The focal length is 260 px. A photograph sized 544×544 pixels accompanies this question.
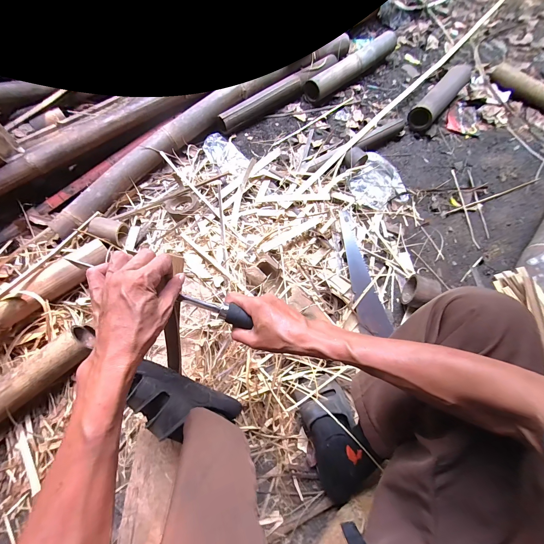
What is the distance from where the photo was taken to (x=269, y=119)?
37.72 inches

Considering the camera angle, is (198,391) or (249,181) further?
(249,181)

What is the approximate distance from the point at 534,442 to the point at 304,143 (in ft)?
3.026

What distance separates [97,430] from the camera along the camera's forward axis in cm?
22.2

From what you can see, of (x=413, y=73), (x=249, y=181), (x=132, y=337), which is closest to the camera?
(x=132, y=337)

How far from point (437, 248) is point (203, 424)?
2.479 ft

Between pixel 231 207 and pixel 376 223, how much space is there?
44.0 centimetres

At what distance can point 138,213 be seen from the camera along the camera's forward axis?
2.522 feet

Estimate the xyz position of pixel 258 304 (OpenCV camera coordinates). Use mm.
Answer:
(-18, 44, 352)

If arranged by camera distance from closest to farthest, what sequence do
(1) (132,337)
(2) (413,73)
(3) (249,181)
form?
1. (1) (132,337)
2. (3) (249,181)
3. (2) (413,73)

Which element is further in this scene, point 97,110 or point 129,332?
point 97,110

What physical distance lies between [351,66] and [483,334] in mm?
1061

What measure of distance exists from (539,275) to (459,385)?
54.7cm

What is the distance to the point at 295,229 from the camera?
0.726m

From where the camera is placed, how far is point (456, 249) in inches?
30.00

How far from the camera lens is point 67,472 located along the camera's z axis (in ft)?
0.679

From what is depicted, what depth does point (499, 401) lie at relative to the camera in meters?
0.236

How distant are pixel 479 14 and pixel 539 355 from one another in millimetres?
1809

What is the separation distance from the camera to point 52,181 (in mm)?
794

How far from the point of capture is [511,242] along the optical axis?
0.789 m

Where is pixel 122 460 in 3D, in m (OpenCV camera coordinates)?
(-0.306, 0.388, 0.529)

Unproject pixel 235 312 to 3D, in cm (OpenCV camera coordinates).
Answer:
(-5.0, 5.6, 35.8)

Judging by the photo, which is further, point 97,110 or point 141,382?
point 97,110
